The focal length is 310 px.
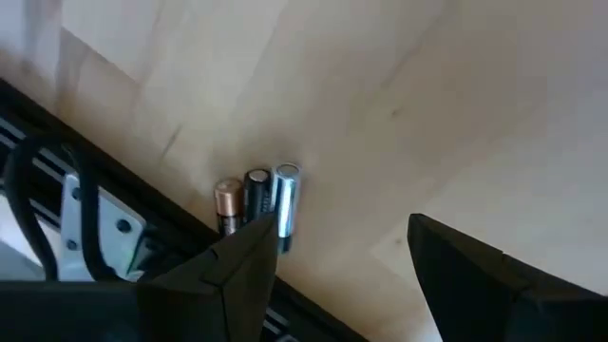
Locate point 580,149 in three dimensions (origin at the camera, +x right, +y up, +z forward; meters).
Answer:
(0.098, 0.009, 0.108)

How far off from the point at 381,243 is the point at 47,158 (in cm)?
19.6

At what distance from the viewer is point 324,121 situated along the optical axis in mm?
133

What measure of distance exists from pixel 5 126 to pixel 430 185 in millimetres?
235

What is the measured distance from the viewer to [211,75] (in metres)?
0.138

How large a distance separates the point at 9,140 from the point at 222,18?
0.157 metres

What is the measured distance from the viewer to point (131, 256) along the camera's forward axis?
183 mm

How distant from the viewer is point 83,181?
0.168m

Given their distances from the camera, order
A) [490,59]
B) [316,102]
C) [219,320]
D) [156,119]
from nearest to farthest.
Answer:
[219,320] → [490,59] → [316,102] → [156,119]

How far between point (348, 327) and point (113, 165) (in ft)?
0.577

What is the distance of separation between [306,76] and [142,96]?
3.48 inches

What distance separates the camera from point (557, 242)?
12.8cm

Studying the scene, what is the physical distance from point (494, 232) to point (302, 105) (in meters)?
0.101

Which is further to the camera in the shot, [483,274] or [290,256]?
[290,256]

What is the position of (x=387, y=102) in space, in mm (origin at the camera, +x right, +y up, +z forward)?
(32, 28, 121)

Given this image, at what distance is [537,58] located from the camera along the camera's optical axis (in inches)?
3.90

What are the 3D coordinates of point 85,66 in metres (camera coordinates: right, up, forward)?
(-0.114, 0.055, 0.157)

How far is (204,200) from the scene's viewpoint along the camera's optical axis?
18.0 centimetres

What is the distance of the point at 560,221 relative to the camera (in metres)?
0.123

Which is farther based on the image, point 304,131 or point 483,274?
point 304,131

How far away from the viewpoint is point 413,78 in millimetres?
113

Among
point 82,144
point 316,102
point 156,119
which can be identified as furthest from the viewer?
point 82,144
